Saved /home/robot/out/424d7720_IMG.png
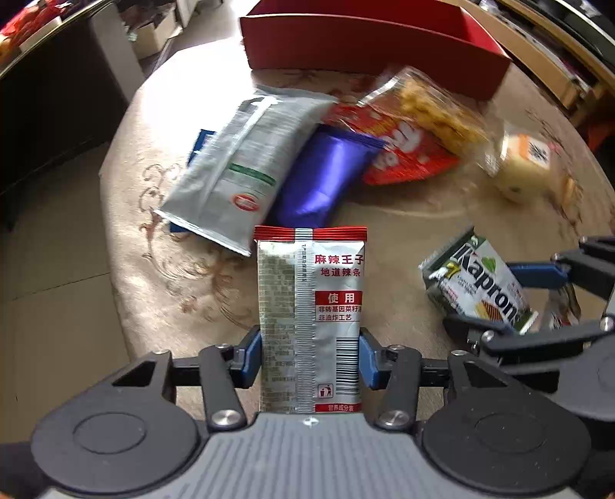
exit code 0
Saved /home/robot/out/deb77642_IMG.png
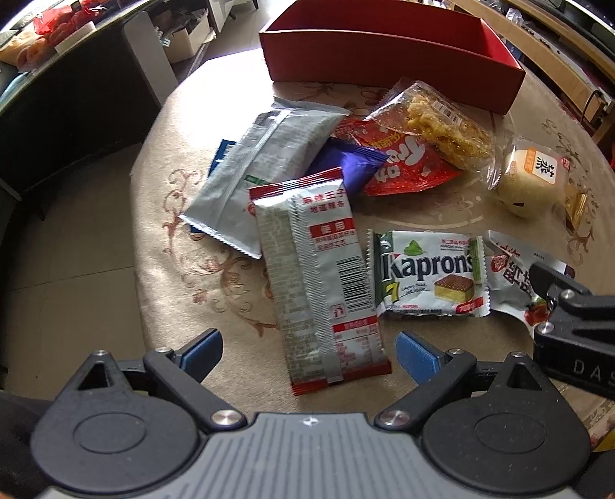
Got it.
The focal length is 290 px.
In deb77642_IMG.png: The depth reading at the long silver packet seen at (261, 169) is 7 inches.
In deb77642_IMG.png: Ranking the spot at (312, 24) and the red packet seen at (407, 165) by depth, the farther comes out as the spot at (312, 24).
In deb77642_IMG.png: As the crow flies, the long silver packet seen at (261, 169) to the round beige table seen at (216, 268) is 3 inches.
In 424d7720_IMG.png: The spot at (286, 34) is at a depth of 8 inches.
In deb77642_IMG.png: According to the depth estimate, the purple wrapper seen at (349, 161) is 8 inches from the camera.
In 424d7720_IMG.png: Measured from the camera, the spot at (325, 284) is 5 inches away.
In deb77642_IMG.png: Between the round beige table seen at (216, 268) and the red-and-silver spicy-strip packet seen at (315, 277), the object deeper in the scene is the round beige table.
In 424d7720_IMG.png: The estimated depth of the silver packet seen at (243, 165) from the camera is 6 inches.
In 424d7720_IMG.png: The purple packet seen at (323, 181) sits 7 inches from the camera.
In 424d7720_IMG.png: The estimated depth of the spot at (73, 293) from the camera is 17 inches.
